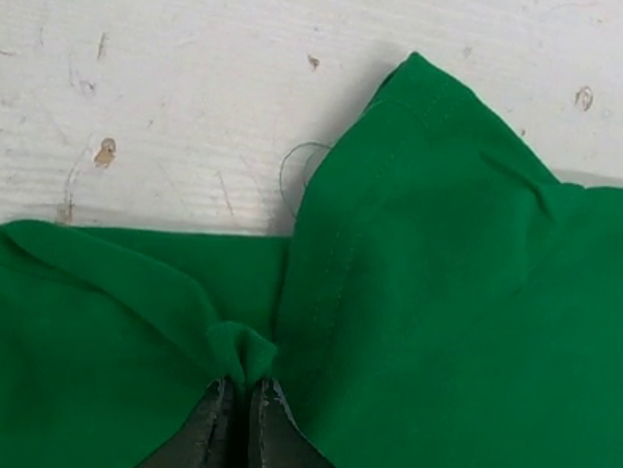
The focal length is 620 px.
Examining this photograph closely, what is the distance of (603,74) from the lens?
0.746 feet

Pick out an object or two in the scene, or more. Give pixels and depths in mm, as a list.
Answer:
- green cloth (479, 358): 212 mm

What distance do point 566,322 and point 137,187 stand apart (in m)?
0.154

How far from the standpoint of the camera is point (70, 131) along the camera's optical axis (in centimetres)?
18.3

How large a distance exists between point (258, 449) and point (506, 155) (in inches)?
5.81

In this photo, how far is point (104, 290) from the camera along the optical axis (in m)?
0.180

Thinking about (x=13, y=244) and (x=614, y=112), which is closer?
(x=13, y=244)

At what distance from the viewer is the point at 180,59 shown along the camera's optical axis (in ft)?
0.627

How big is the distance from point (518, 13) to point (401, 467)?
0.158m

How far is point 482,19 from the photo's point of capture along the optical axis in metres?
0.215

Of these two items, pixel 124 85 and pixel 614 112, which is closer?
pixel 124 85

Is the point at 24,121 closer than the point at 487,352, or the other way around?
the point at 24,121

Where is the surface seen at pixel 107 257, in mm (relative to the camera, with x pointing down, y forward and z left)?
(7, 177, 59)

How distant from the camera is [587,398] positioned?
22.3 cm

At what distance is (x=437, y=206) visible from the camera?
0.204 meters

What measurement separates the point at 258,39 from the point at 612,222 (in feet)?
0.455

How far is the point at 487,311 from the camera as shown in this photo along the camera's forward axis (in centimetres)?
21.1

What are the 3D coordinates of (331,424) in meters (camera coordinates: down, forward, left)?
(0.061, 0.195, -0.006)
